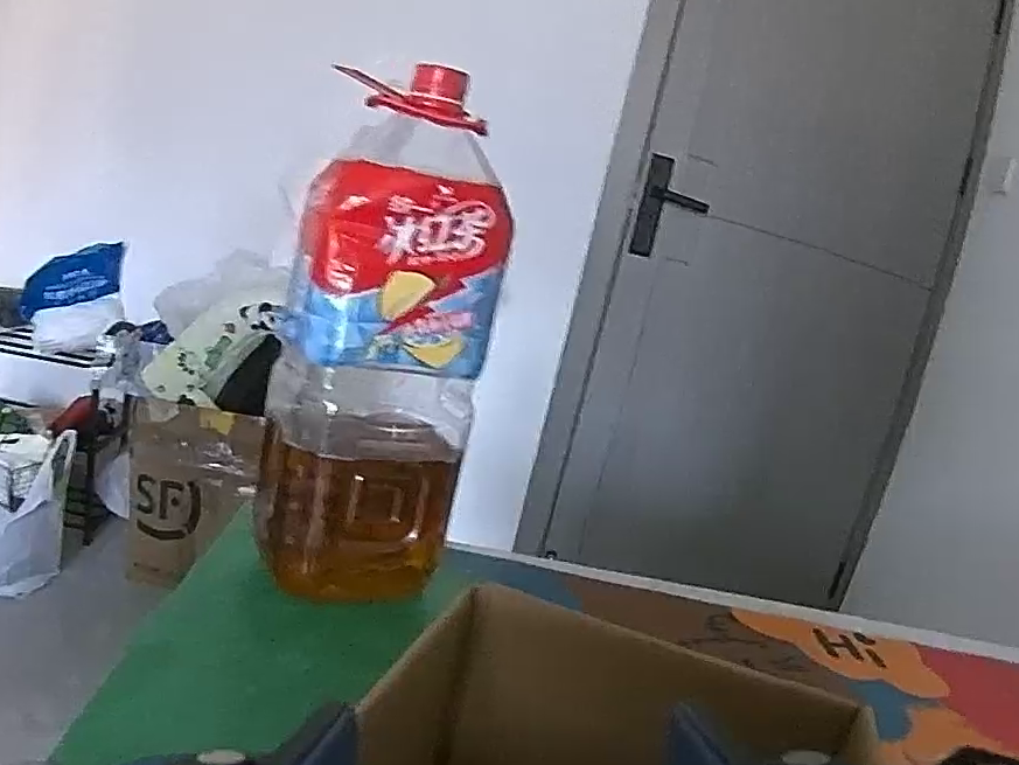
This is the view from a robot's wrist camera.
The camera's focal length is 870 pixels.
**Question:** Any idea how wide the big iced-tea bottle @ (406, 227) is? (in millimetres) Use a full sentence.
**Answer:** The big iced-tea bottle @ (406, 227) is roughly 105 millimetres across.

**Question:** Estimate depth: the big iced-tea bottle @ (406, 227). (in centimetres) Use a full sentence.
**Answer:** The big iced-tea bottle @ (406, 227) has a depth from the camera of 40.4 centimetres.

